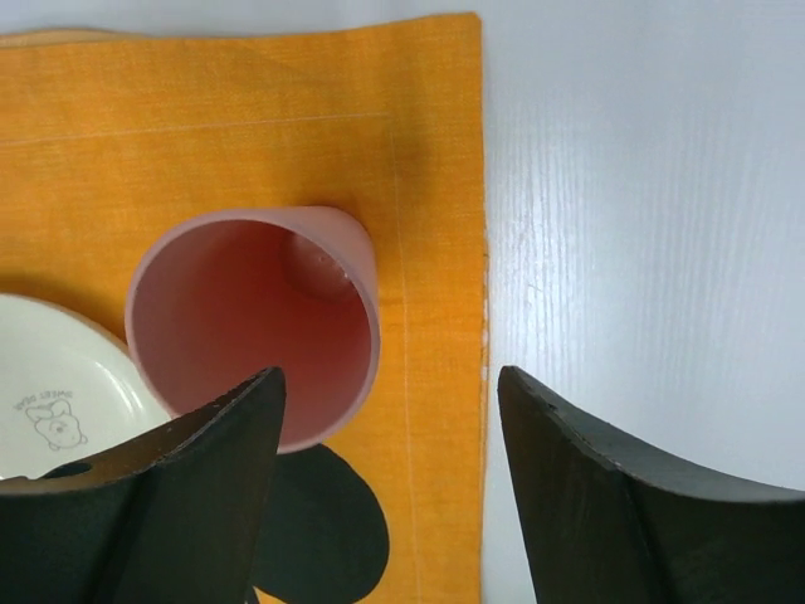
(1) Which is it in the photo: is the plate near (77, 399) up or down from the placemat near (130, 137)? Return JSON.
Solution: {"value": "down"}
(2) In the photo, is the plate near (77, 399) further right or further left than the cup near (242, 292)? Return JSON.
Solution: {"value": "left"}
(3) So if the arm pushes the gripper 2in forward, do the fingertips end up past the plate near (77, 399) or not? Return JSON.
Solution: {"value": false}
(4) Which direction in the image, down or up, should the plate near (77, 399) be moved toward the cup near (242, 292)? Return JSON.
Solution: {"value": "up"}
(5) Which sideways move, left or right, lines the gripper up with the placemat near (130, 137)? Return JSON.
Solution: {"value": "left"}
